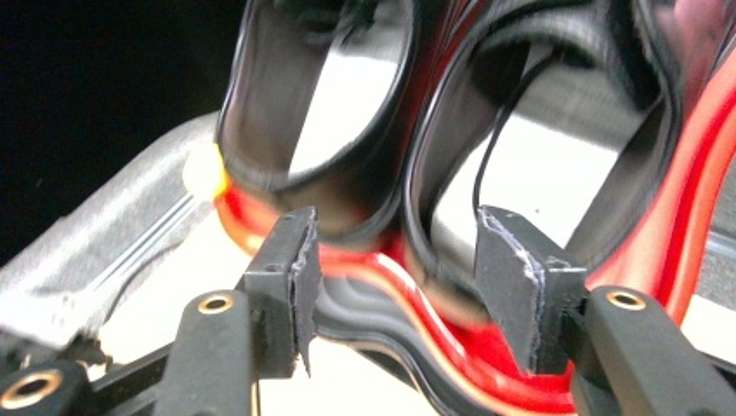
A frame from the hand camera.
Between the surface at <151, 318> and the surface at <401, 399>, the one closer to the camera is the surface at <401, 399>.
The camera depth at the surface at <273, 292> is 3 inches.
The estimated distance from the surface at <401, 399> to the surface at <118, 321> is 17 inches.
